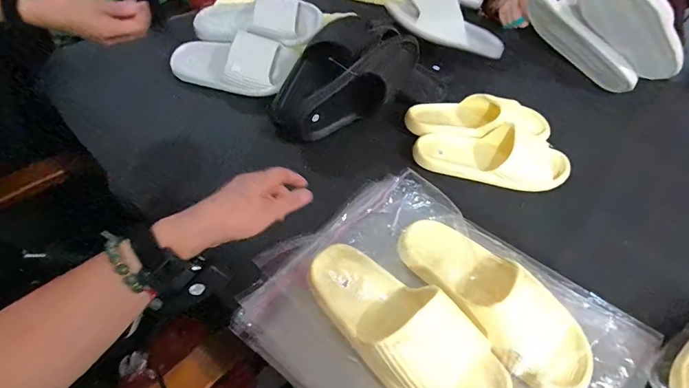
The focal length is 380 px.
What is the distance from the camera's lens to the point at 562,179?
60.1 cm

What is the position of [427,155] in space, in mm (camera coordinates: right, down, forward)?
(136, -63, 628)

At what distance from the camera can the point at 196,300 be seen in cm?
54.5

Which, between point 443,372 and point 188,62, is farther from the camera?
point 188,62

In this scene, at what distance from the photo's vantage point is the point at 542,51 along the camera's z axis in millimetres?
873

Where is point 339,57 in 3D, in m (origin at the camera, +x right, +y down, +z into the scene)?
(-0.009, -0.232, 0.649)

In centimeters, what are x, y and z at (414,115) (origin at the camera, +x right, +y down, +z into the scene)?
(12.5, -13.9, 68.0)

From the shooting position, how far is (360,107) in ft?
2.159

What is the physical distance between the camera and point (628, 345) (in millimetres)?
420

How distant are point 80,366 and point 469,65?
82.9cm

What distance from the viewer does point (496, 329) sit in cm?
41.9

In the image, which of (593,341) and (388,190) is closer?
(593,341)

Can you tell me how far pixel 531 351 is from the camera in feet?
1.319

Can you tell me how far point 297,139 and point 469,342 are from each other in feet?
1.305

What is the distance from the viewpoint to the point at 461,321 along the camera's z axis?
411mm

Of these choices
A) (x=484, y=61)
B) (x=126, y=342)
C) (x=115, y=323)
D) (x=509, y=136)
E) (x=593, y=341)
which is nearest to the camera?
(x=115, y=323)

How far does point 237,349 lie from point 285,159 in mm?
297

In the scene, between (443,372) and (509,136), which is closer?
(443,372)

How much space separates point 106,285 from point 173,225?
7.2cm

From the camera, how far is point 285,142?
2.066 ft

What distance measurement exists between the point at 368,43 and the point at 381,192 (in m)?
0.274

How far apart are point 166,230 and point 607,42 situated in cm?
79.7

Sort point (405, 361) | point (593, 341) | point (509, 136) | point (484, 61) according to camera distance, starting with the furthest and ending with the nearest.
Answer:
1. point (484, 61)
2. point (509, 136)
3. point (593, 341)
4. point (405, 361)
